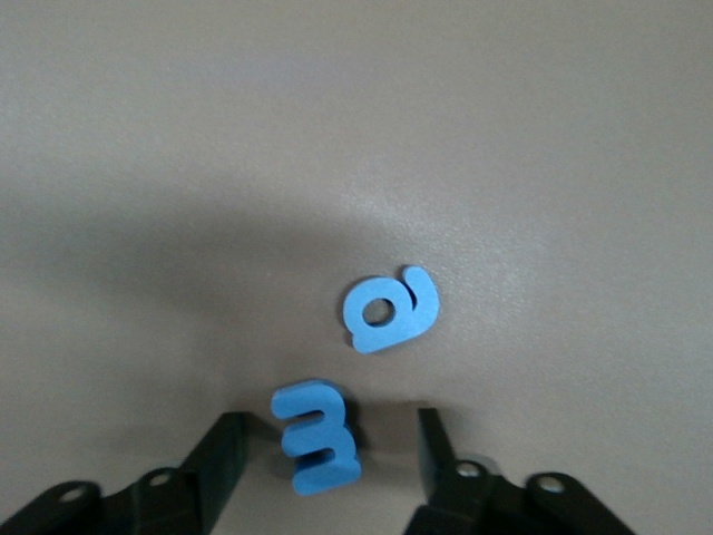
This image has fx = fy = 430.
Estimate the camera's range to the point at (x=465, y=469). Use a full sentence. The point at (x=465, y=469) sits 11.3 cm from the camera.
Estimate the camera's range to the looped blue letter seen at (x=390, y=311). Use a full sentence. The looped blue letter seen at (x=390, y=311) sits 15.3 cm from the camera.
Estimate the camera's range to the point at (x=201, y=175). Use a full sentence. The point at (x=201, y=175) sits 14.6 cm from the camera.
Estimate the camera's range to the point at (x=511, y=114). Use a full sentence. The point at (x=511, y=114) sits 15.6 cm from the camera.
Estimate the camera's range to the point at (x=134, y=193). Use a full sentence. The point at (x=134, y=193) sits 14.5 cm from the camera.
